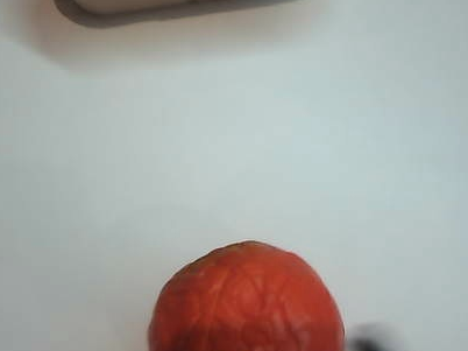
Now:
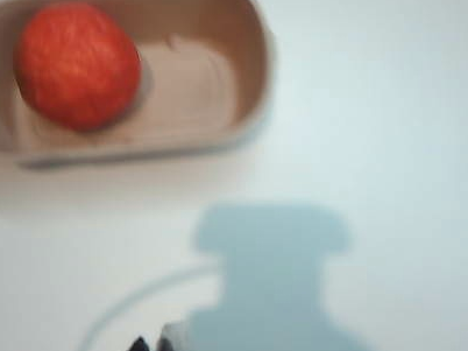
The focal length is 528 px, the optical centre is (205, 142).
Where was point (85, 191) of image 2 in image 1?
[146, 38]
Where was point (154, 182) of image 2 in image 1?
[215, 28]
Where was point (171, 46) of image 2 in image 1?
out of view
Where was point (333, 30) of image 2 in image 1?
out of view
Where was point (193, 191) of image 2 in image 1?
[256, 34]
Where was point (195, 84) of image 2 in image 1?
out of view
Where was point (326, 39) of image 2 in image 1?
out of view
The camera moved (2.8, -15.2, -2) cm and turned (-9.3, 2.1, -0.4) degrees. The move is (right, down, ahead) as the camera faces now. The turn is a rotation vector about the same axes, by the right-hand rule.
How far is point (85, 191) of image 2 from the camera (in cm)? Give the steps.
Match in image 1: (146, 38)
Lens distortion: small
Corrected for the turn = (146, 38) rotated by (9.3, -2.1, 0.4) degrees = (124, -56)
Disparity in y = -56 - 191 = -247 px
Pixels from centre = -56 - 142 = -198 px
Depth = (focal length * move down - pixels from centre * move ahead) / disparity = (528 * (-15.2) - (-198) * (-2)) / (-247) = (-8025.6 - 396) / (-247) = -8421.6 / (-247) = 34.1 cm
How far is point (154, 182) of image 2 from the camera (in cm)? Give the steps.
Match in image 1: (215, 28)
Lens distortion: small
Corrected for the turn = (215, 28) rotated by (9.3, -2.1, 0.4) degrees = (197, -66)
Disparity in y = -66 - 182 = -248 px
Pixels from centre = -66 - 142 = -208 px
Depth = (focal length * move down - pixels from centre * move ahead) / disparity = (528 * (-15.2) - (-208) * (-2)) / (-248) = (-8025.6 - 416) / (-248) = -8441.6 / (-248) = 34.0 cm
